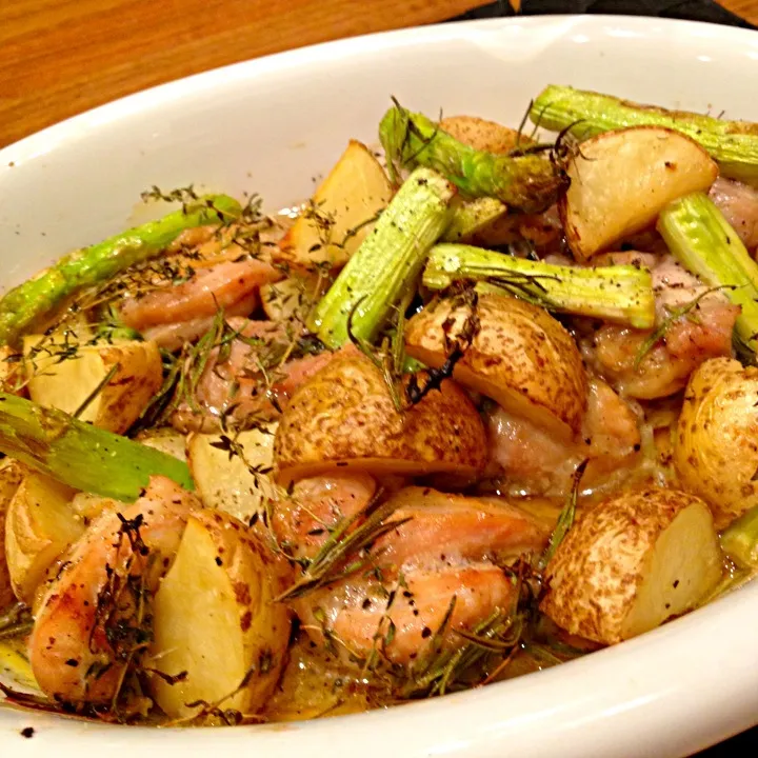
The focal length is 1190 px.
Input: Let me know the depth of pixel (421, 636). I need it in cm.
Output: around 29.1cm
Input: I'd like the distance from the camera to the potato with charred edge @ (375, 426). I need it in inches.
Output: around 11.8in
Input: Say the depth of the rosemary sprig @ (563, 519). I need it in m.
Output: around 0.318m
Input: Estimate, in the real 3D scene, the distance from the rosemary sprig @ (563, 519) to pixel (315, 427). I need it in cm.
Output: around 7.2cm
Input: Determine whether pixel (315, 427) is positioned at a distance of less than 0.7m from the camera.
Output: yes
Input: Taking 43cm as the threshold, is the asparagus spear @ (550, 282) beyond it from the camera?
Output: no
